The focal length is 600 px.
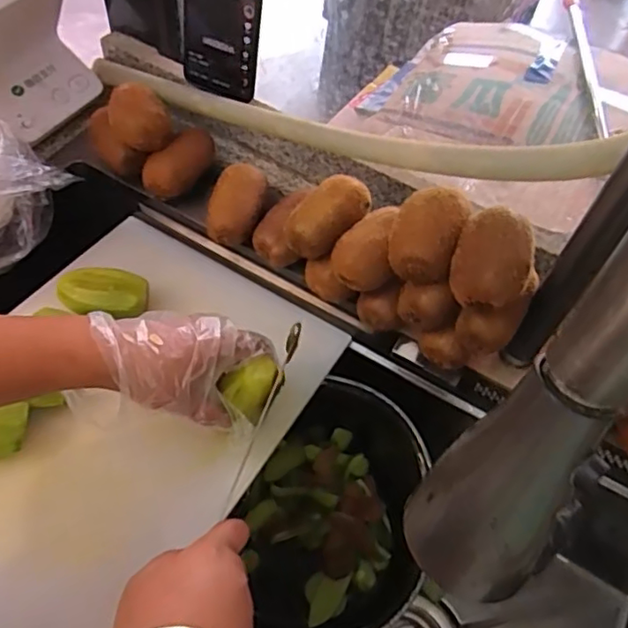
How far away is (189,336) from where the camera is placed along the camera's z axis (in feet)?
1.340

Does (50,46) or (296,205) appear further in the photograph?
(50,46)

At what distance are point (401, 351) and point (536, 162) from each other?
185 mm

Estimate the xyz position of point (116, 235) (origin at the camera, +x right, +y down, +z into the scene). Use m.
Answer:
(-0.197, -0.079, 0.599)

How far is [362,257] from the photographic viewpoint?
0.459 meters

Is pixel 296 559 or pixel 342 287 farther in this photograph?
pixel 296 559

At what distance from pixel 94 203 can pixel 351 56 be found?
1.306 feet

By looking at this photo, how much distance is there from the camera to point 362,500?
630mm

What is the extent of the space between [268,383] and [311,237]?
0.124 meters

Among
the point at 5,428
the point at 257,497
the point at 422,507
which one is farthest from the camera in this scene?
the point at 257,497

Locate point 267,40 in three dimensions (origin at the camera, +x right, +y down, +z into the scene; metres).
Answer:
(-0.186, -1.098, 2.407)

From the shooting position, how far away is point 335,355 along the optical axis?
554 mm

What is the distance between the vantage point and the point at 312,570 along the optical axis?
1.981 feet

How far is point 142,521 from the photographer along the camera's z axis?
1.451 feet

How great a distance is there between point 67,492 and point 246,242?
9.93 inches

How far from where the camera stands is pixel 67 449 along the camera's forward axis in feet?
1.534

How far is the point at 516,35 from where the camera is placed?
116.6cm

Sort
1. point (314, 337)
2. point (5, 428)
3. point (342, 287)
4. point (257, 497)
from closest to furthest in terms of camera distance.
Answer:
point (5, 428) < point (342, 287) < point (314, 337) < point (257, 497)

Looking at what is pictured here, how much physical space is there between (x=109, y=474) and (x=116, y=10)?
19.86 inches

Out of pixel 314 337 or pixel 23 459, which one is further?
pixel 314 337

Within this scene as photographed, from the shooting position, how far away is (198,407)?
0.421m

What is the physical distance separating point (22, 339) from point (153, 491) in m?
0.167

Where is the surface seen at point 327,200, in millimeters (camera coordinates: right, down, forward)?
(11, -93, 490)
